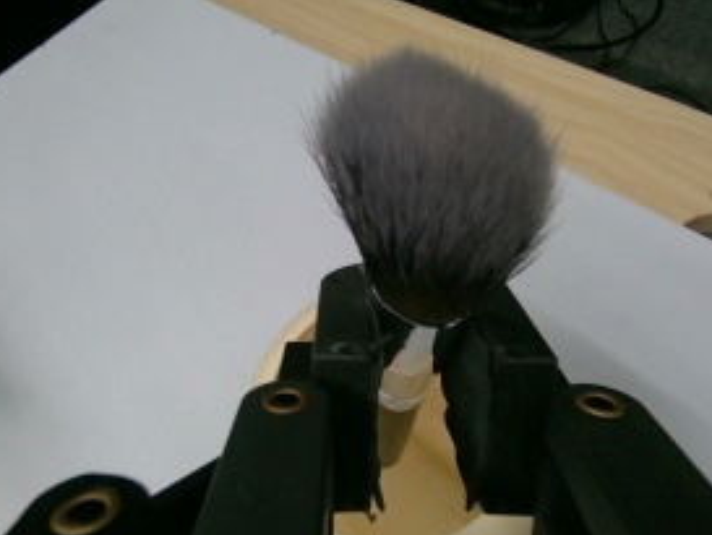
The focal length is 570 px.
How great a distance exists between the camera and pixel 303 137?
0.378 metres

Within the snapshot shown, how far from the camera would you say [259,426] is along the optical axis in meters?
0.065

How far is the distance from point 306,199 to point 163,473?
172 millimetres

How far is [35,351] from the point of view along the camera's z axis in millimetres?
335

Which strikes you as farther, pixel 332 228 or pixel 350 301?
pixel 332 228

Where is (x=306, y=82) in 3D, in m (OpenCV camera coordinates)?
(-0.036, -0.133, 0.408)

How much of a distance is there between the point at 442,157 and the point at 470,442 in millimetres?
42

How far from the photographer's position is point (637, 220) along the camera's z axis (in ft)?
0.960

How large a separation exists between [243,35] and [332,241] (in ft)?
0.756

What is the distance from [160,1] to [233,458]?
55.1cm

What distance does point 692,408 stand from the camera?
240 mm

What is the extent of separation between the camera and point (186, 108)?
424mm

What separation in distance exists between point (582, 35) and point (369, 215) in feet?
5.157

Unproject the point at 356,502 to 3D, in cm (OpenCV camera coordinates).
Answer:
(0.0, 3.3, 7.9)

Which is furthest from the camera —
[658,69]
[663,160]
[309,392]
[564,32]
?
[564,32]

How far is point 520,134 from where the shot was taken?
0.072m

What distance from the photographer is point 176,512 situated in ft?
0.205

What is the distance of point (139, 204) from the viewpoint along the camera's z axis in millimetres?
380

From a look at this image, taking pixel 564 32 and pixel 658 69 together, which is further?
pixel 564 32

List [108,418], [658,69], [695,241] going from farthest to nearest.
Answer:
[658,69], [108,418], [695,241]

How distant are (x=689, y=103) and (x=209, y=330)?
1294 mm

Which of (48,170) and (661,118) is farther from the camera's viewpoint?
(48,170)

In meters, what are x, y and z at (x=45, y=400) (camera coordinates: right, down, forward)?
(-0.174, 0.075, 0.315)
